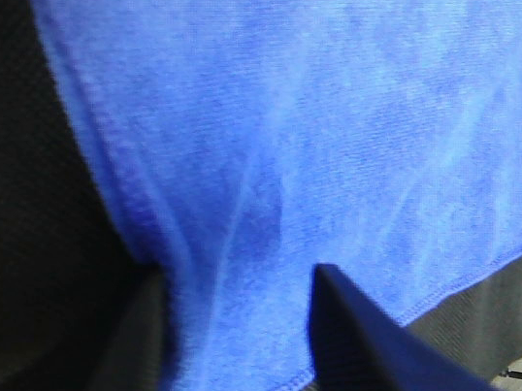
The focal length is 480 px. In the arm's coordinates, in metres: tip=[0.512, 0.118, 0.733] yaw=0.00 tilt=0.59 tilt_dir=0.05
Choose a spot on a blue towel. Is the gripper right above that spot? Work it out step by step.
Blue towel: pixel (277, 117)
Where the gripper would land: (214, 283)
Error right in the picture ≈ 0.022 m
Error up in the picture ≈ 0.042 m
Picture right, in the arm's axes = (cos(yaw), sin(yaw)) = (cos(0.00), sin(0.00)) = (1.000, 0.000)
Picture up, in the arm's axes = (-sin(yaw), cos(yaw)) = (0.000, 1.000)
Move = error right × picture right + error up × picture up = 0.022 × (1.000, 0.000) + 0.042 × (0.000, 1.000) = (0.022, 0.042) m
Target = tip + move = (0.512, 0.118) + (0.022, 0.042) = (0.534, 0.160) m
Length of the move = √(0.022² + 0.042²) = 0.047 m
Lined up (within 0.02 m)? 0.047 ≥ 0.02, so no
